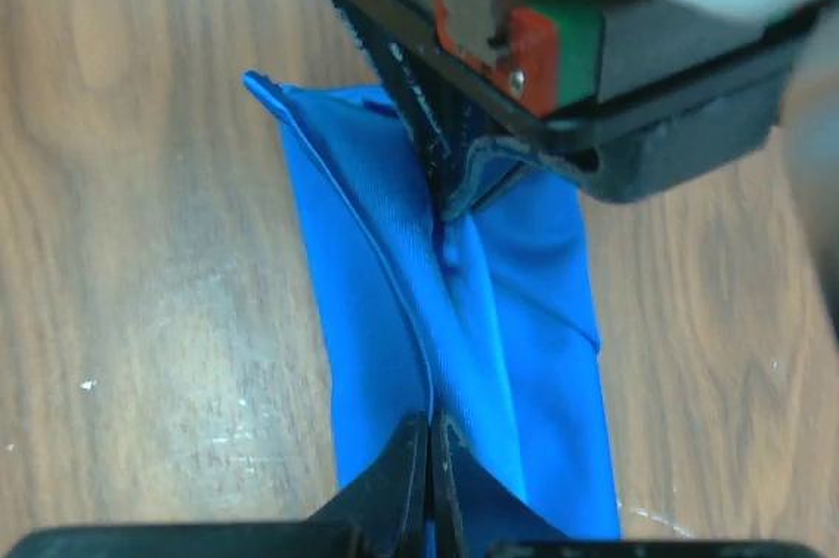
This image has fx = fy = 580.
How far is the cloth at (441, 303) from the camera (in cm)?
18.2
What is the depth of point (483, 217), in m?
0.18
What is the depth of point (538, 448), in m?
0.18
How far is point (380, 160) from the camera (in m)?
0.16
